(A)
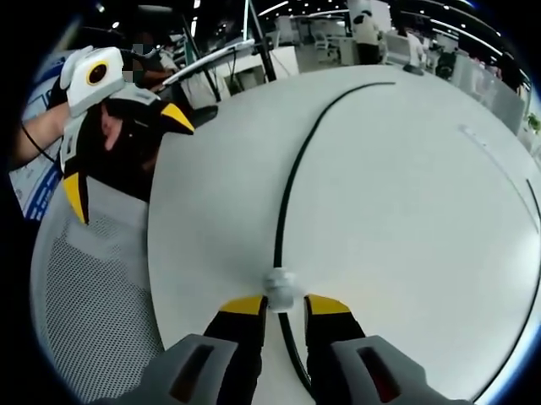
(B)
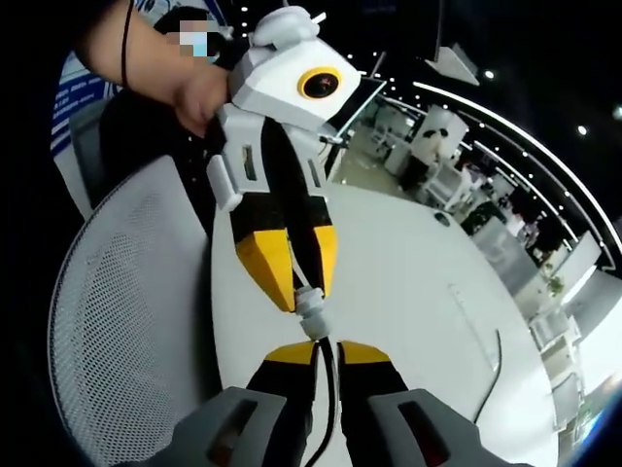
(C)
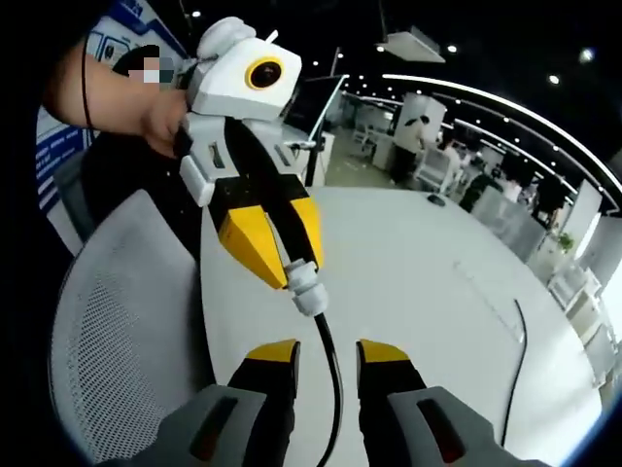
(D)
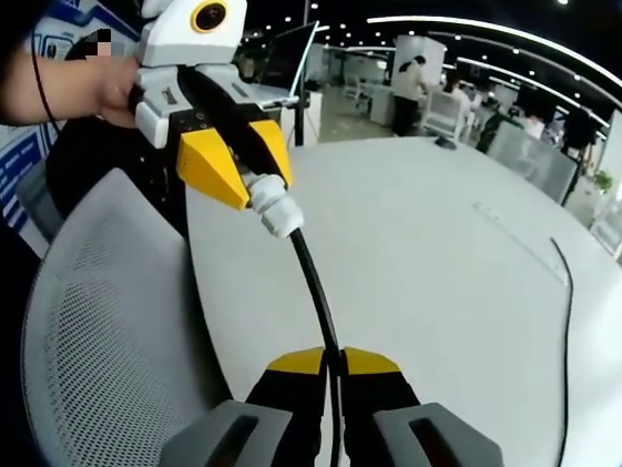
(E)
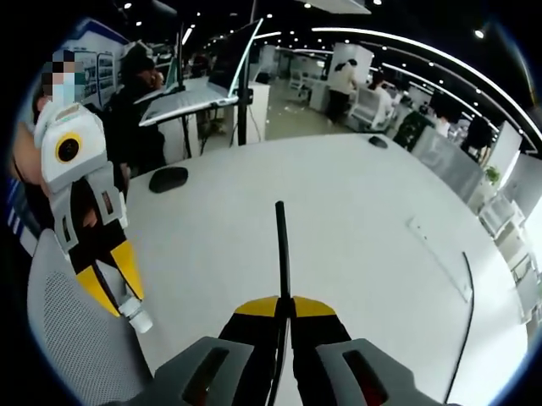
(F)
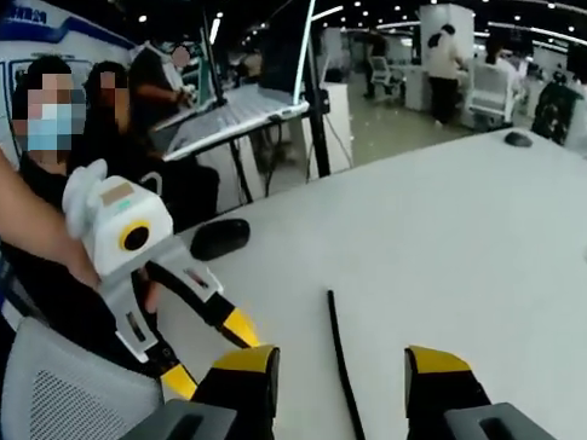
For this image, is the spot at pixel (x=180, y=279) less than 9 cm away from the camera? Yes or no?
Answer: No
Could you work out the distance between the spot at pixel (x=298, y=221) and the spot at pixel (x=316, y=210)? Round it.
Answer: Approx. 4 cm
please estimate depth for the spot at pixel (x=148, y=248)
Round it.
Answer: Approx. 17 cm
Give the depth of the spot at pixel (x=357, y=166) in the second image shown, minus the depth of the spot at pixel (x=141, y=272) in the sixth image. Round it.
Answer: 319 cm
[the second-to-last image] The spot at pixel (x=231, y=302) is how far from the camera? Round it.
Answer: Approx. 21 cm
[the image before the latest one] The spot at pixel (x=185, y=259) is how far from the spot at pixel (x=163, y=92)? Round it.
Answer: Approx. 114 cm
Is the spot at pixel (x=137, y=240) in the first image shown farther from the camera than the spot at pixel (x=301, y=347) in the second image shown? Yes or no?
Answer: Yes
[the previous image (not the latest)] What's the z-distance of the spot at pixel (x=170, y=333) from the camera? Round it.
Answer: Approx. 16 cm
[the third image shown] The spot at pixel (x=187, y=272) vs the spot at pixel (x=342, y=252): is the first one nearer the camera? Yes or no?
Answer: Yes
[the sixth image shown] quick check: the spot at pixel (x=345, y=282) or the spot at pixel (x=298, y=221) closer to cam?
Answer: The spot at pixel (x=345, y=282)
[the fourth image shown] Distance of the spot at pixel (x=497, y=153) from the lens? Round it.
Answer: Approx. 80 cm
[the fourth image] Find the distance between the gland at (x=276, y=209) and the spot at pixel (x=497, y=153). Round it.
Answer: Approx. 118 cm
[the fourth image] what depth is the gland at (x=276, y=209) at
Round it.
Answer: Approx. 11 cm
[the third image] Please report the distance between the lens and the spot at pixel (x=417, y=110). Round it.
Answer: Approx. 404 cm
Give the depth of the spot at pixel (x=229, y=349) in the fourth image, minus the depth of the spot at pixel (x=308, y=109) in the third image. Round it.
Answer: -40 cm
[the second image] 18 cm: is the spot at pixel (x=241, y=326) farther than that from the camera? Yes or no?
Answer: Yes
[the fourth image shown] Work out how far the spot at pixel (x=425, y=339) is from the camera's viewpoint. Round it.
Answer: Approx. 22 cm
